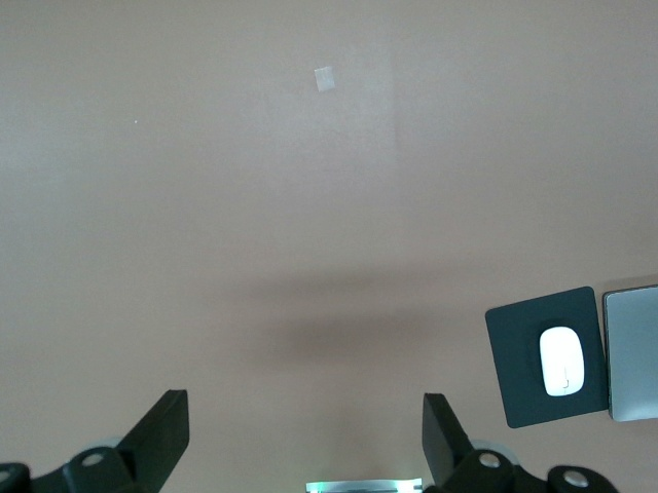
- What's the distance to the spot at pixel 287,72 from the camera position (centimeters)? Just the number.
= 54.8
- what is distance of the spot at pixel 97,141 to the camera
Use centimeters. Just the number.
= 57.8
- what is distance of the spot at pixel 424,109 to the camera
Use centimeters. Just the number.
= 54.8
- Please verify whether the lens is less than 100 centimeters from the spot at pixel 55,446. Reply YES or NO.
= YES.
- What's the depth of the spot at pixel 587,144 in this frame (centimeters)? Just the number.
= 54.5
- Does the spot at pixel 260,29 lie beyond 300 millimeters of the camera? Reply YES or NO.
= YES.
